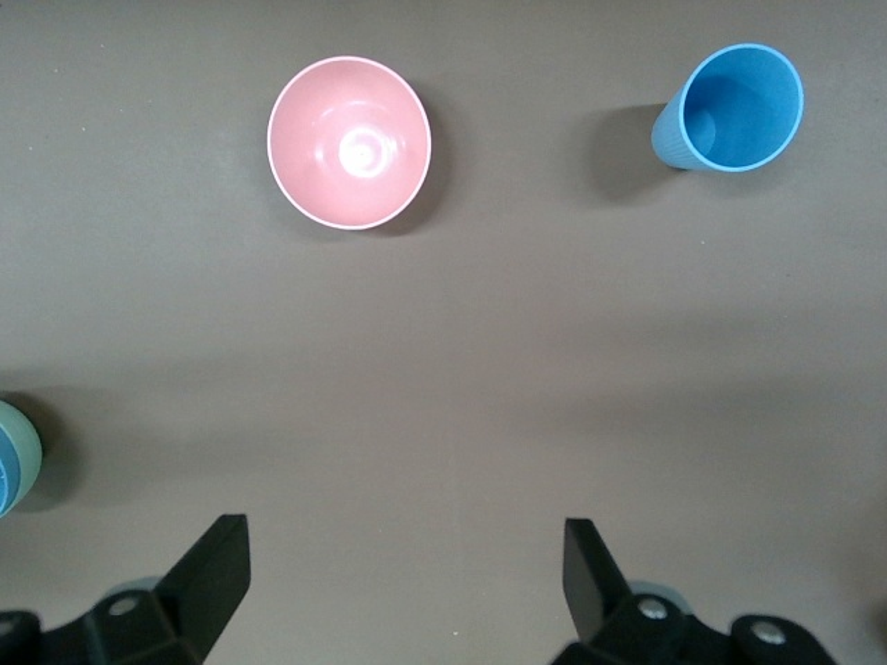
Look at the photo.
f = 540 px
What's the left-right and up-down distance between where the gripper is pointing and the pink bowl at (349, 135)? Report lengths in inches. Leave out the unit. Use signs: + is right and down.
[-2.8, -7.8]
To have my jaws aim straight at the blue cup at (735, 114), which way in my camera view: up or down?
up
Is the blue cup at (735, 114) to your left, gripper-wise? (Y/N)
N.
Project the fingertip-to-pink bowl at (349, 135) vector onto the approach axis: how long is it? Report lengths in inches. Leave out the unit.
13.2
